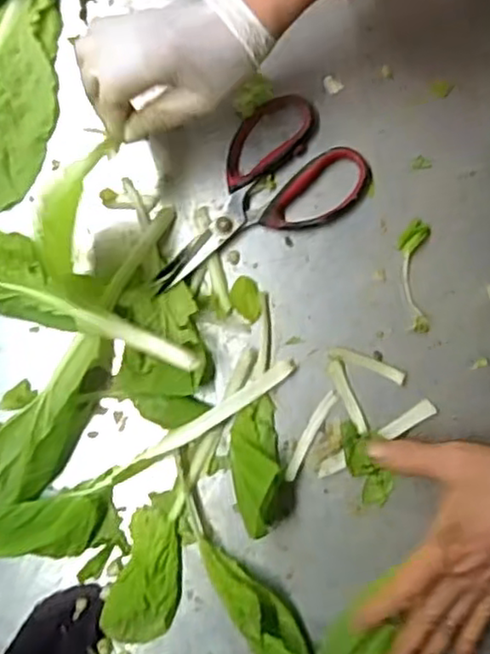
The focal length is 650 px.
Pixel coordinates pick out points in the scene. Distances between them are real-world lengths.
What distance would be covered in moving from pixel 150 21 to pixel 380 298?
0.259 meters

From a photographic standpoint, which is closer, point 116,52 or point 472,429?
point 116,52

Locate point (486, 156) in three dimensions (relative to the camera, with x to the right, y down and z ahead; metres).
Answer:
(0.189, -0.133, 0.486)

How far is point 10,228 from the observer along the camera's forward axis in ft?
1.748

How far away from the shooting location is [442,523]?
17.14 inches

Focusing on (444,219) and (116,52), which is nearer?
(116,52)

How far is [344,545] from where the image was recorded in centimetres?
48.7

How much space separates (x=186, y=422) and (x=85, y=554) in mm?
118

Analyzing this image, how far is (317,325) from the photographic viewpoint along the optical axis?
50.1 centimetres

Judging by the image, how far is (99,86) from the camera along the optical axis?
0.409m

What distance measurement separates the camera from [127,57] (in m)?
0.403

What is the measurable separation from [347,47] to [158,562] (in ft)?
1.370

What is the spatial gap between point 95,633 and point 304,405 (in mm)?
210

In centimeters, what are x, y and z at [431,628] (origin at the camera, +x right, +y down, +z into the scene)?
(12.4, 19.5, 45.5)

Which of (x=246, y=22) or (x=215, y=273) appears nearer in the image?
(x=246, y=22)

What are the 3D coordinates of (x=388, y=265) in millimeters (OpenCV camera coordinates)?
(112, -48, 500)

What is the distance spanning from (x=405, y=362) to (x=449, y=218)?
0.117 m

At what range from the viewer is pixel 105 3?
1.734 ft

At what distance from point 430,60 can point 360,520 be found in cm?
35.7

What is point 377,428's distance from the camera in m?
0.489

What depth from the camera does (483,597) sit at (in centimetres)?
45.3
